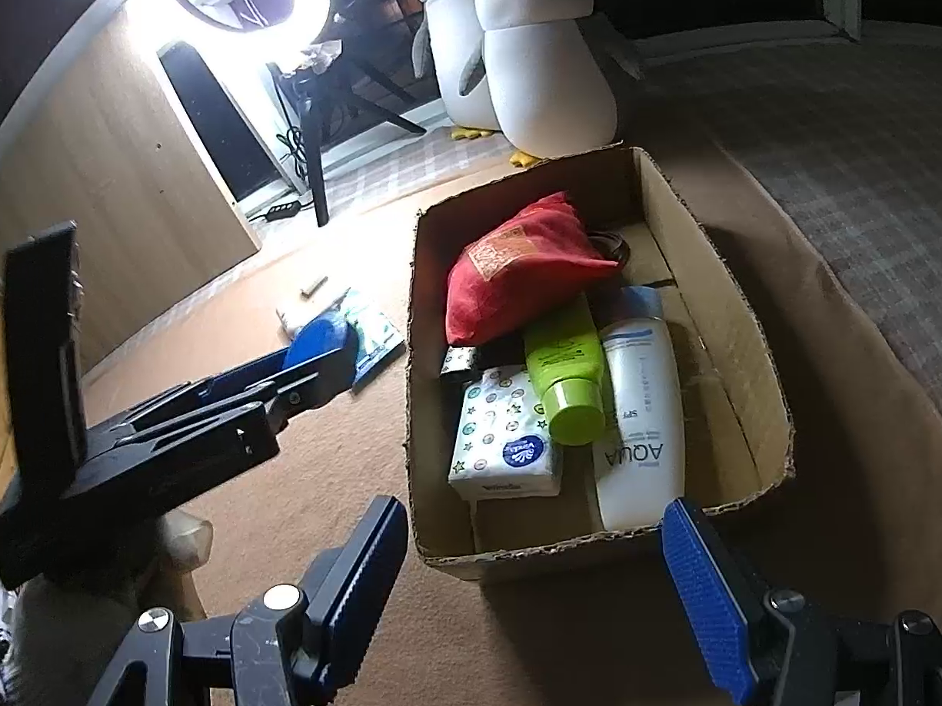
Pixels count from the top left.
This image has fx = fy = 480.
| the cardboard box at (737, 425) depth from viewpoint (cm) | 24.1 |
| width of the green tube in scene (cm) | 3.8 |
